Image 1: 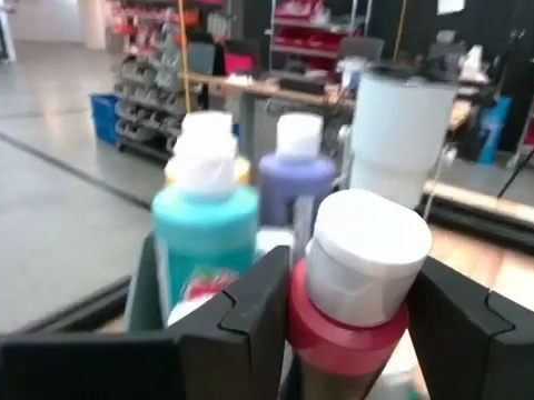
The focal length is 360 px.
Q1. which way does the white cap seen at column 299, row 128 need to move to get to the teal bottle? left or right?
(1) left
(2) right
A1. (1)

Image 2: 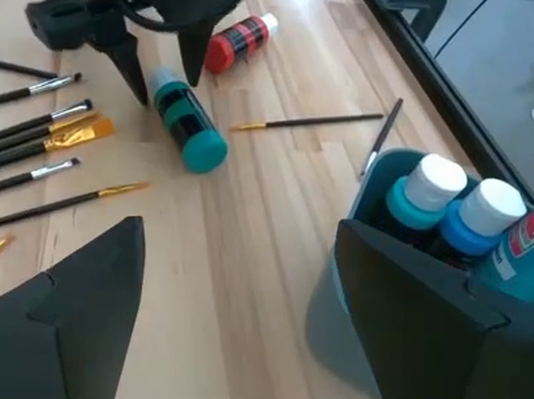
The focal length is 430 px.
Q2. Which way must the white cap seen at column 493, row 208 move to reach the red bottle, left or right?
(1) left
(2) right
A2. (1)

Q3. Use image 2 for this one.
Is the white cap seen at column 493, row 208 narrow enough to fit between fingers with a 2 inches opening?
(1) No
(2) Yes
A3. (2)

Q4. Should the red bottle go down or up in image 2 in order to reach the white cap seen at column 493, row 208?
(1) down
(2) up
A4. (1)

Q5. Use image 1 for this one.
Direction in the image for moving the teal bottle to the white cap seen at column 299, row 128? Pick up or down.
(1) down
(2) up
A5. (2)

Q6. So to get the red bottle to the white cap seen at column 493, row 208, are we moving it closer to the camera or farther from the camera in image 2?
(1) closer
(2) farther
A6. (1)

